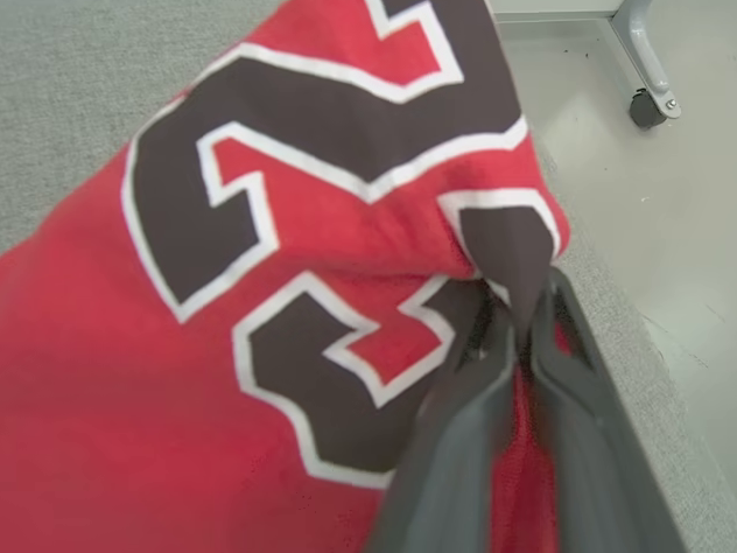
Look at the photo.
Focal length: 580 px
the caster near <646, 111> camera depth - 85.9 cm
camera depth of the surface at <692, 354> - 74.6 cm
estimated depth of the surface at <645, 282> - 75.5 cm
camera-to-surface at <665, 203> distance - 81.4 cm
